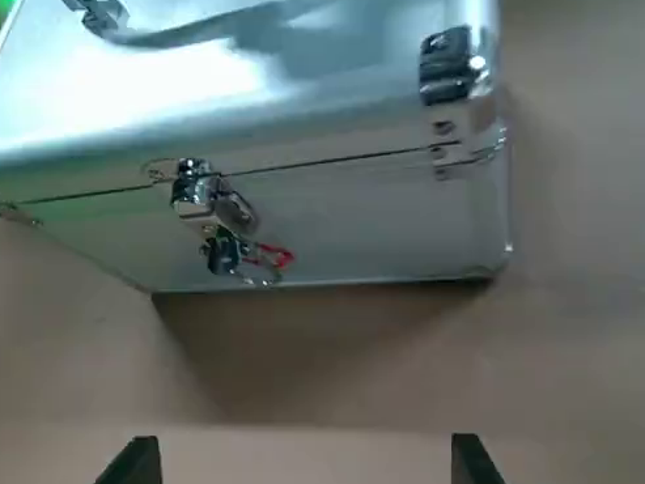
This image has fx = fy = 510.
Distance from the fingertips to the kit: 11.3 cm.
